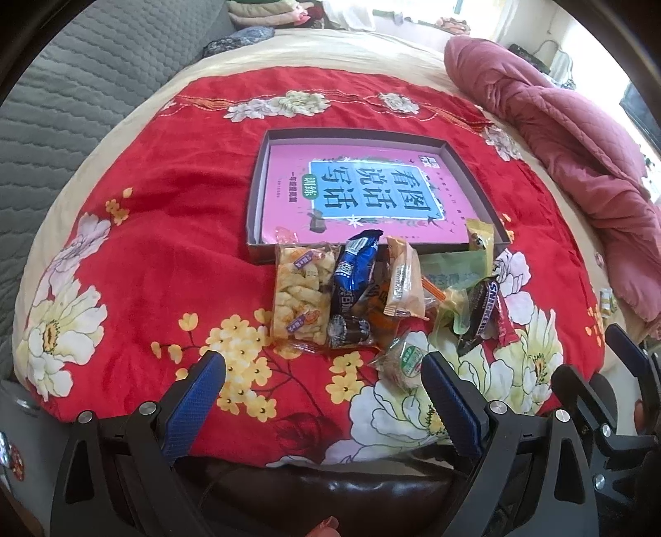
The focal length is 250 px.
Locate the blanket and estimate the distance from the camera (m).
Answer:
(165, 256), 0.231 m

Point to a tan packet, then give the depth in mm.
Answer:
(403, 280), 193 mm

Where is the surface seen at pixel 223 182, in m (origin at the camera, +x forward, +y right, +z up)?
(0.290, -0.130, 0.128)

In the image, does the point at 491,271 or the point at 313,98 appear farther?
the point at 313,98

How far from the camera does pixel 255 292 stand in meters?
0.23

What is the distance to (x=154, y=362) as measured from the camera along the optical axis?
0.615 ft

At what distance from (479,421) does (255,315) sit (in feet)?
0.64

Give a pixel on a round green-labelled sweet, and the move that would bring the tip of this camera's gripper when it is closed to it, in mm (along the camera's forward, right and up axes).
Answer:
(403, 364), offset (54, 61, -28)

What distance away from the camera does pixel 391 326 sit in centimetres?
20.8

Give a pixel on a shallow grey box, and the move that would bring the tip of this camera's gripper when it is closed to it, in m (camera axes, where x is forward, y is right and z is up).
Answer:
[256, 194], offset (0.139, -0.078, 0.135)

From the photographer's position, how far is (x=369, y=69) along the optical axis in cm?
57.8

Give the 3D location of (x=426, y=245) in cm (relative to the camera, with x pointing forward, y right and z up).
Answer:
(23.8, 10.0, 3.7)

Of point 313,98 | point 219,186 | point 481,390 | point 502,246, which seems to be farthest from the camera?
point 313,98

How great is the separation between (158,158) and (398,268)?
1.308ft

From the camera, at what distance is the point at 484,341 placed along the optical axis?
22.5 cm

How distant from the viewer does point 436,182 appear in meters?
0.33

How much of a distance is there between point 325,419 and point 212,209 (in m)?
0.26

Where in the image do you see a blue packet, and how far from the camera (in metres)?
[353,272], 0.187 metres

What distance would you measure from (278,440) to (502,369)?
0.732 feet

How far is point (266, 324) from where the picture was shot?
0.22 meters

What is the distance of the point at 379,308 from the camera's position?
0.21m

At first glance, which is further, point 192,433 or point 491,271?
point 491,271
